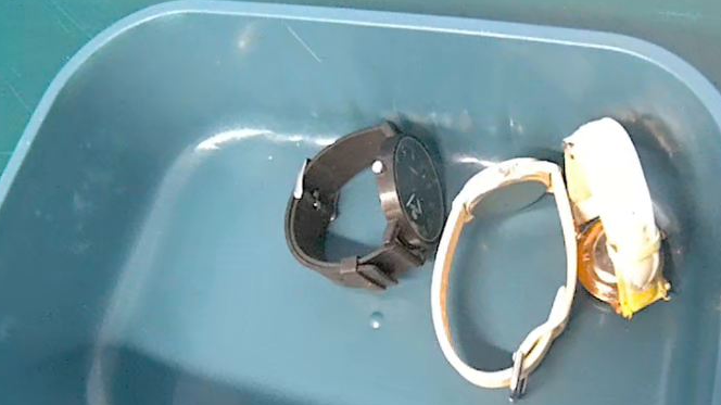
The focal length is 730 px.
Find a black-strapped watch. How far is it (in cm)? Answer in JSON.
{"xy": [397, 181], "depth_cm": 25.3}
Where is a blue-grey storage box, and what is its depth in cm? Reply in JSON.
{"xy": [166, 385], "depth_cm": 28.3}
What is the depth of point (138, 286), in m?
0.30
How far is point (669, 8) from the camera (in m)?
0.31
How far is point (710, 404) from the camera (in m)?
0.18
